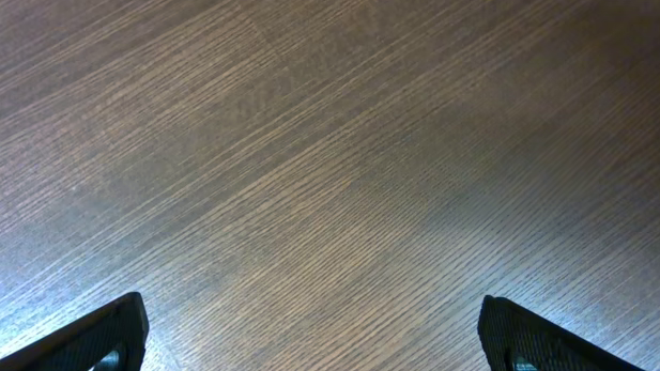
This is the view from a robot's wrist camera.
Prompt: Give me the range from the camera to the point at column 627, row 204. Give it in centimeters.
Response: 24.5 centimeters, roughly.

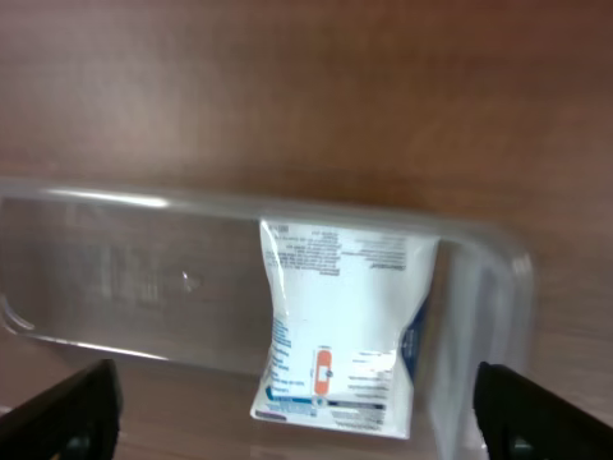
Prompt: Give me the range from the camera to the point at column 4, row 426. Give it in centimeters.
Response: 6.2 centimeters, roughly.

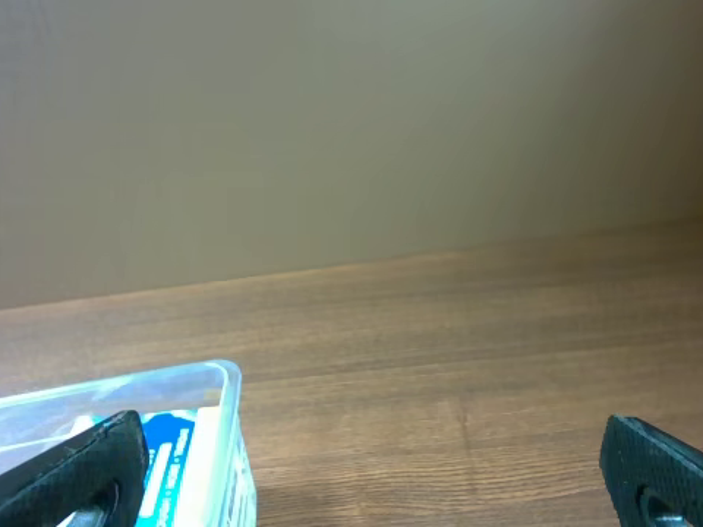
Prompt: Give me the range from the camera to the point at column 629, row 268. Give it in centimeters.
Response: 51.6 centimeters, roughly.

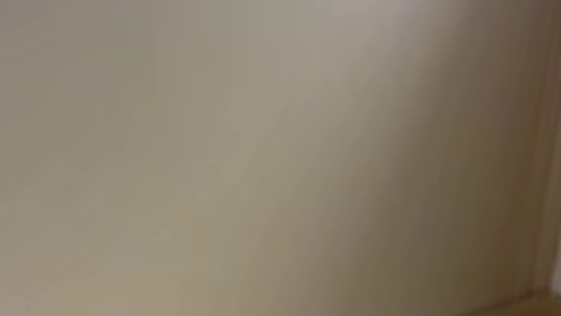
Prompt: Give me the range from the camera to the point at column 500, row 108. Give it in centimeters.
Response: 64.1 centimeters, roughly.

